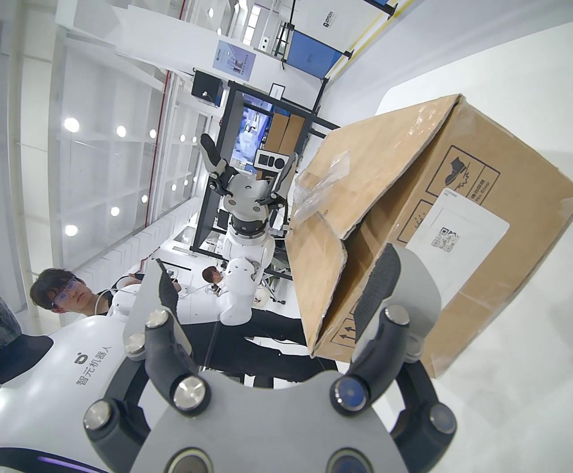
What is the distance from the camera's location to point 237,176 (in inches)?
12.79

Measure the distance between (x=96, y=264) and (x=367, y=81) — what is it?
5.217 metres

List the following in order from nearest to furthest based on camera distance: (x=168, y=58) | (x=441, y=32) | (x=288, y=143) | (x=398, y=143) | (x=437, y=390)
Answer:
(x=398, y=143), (x=437, y=390), (x=288, y=143), (x=441, y=32), (x=168, y=58)

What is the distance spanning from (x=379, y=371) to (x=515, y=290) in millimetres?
239

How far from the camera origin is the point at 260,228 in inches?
14.99

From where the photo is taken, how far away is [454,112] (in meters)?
0.132

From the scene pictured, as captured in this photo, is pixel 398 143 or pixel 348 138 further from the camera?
pixel 348 138

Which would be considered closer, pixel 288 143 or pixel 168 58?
pixel 288 143

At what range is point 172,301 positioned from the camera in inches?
3.78

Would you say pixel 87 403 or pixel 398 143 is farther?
pixel 87 403

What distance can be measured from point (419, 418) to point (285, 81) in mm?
4974

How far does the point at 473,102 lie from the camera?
0.293 m

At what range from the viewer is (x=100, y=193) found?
164.35 inches

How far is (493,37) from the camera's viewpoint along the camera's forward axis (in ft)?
2.818

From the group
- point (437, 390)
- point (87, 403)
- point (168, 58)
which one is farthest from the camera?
point (168, 58)

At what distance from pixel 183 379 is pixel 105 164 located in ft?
17.965

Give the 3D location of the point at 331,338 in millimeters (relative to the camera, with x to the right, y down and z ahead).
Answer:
(48, 99, 211)

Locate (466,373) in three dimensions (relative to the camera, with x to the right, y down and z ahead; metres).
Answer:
(0.200, 0.147, 0.221)

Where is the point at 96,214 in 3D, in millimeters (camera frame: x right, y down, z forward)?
(-3660, -435, 4189)

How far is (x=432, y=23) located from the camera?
4.550ft

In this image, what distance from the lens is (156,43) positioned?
3.342 metres

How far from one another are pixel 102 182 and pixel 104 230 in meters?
1.012

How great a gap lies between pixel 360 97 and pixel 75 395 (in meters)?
2.909
